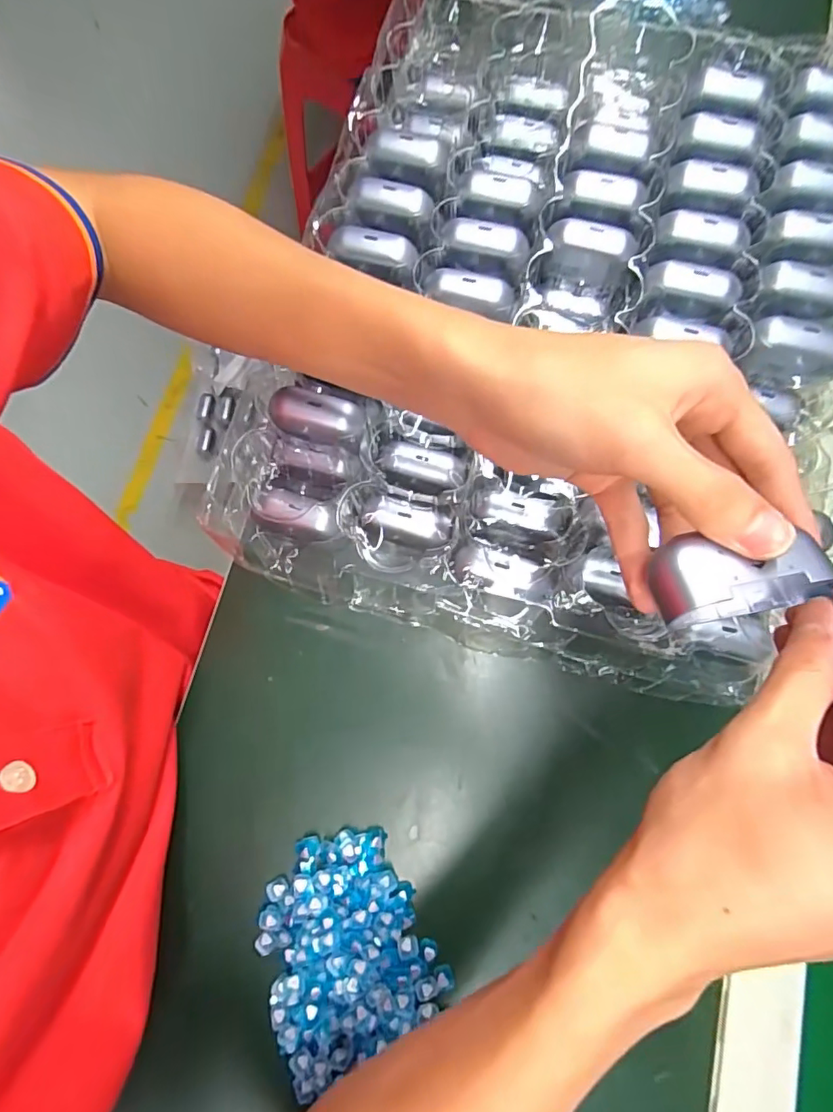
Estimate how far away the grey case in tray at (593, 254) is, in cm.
34.3
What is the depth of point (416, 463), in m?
0.331
